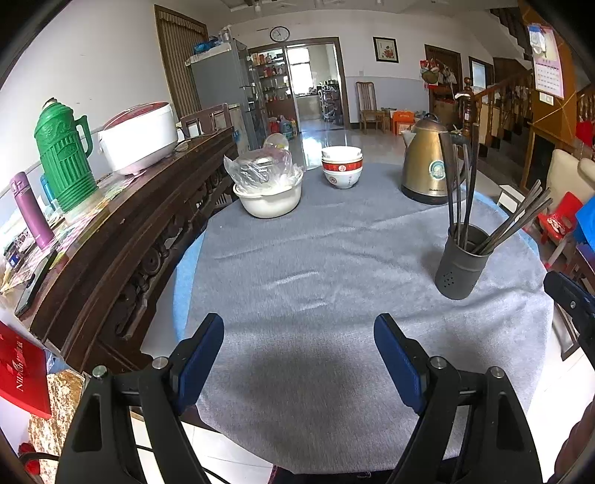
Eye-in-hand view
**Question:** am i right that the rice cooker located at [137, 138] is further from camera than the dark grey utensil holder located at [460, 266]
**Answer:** yes

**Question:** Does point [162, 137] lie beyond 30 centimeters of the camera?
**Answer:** yes

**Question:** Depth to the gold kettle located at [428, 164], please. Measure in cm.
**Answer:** approximately 47.1 centimeters

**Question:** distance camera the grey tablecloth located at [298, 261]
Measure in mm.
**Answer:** approximately 427 millimeters

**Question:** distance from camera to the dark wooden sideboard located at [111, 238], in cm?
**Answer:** approximately 29.5 centimeters

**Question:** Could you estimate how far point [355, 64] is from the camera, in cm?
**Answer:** approximately 332.1 centimeters

